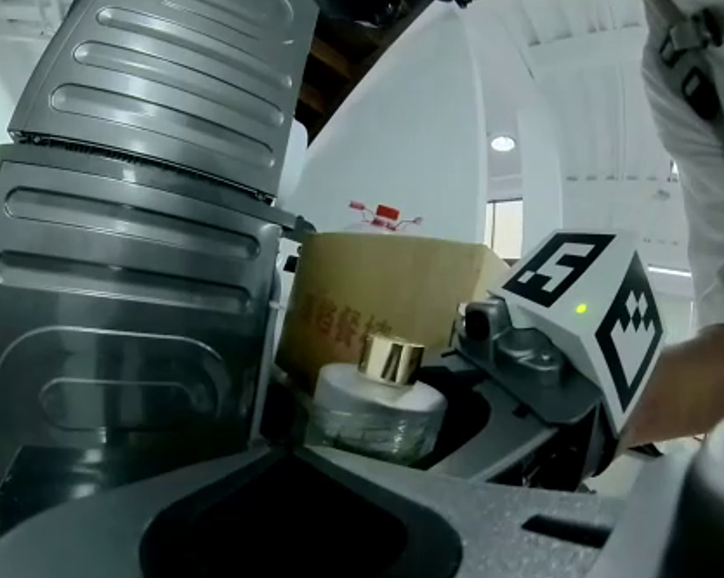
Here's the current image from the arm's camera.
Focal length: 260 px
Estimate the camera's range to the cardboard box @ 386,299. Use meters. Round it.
0.63 meters.
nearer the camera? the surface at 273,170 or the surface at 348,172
The surface at 273,170.
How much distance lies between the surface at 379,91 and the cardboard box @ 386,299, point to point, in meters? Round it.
1.66 meters.
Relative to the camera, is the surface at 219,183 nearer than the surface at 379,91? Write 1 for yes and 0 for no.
1
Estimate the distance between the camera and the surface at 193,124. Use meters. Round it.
0.33 meters.
